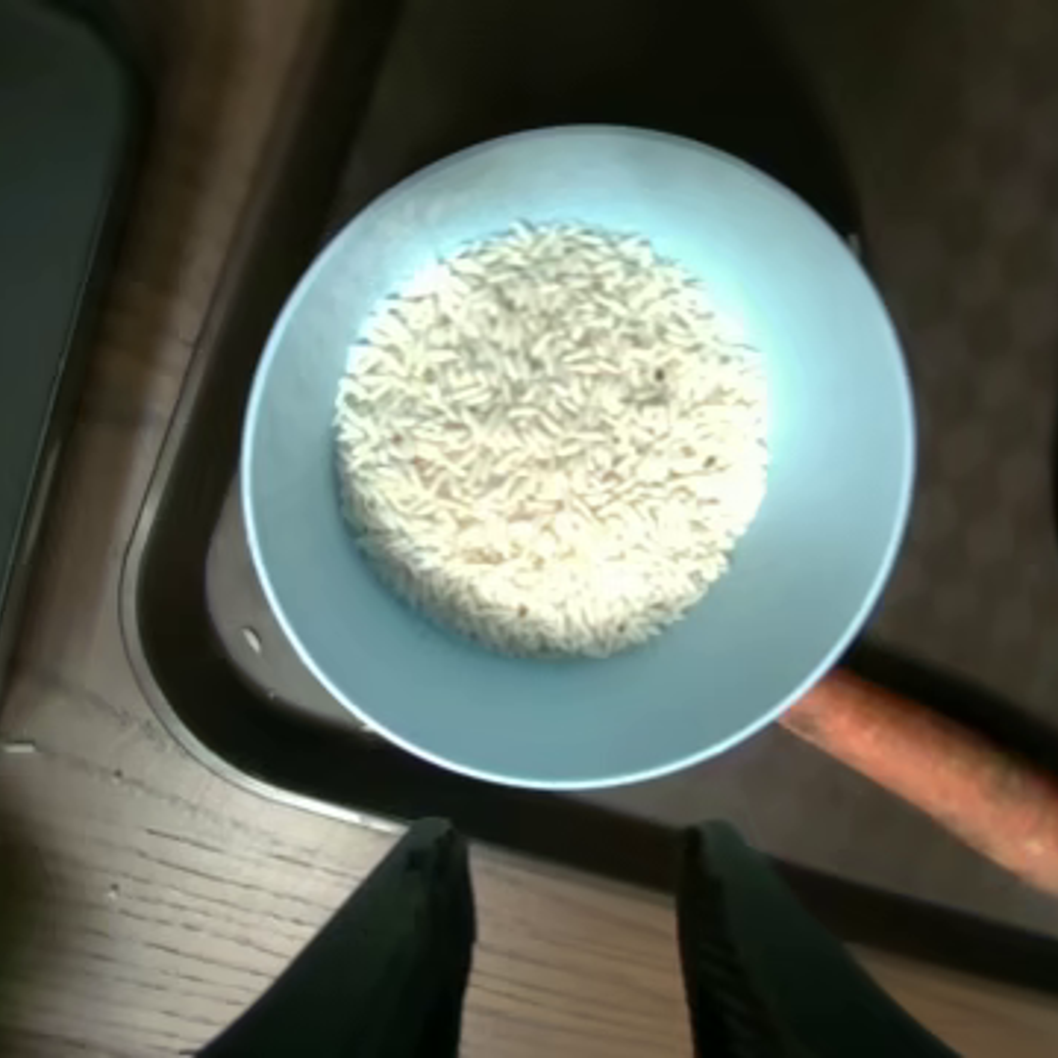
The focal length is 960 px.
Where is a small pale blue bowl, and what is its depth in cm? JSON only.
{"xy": [559, 724], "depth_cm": 19.7}
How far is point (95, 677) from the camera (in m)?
0.21
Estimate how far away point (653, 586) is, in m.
0.21
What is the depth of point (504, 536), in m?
0.20
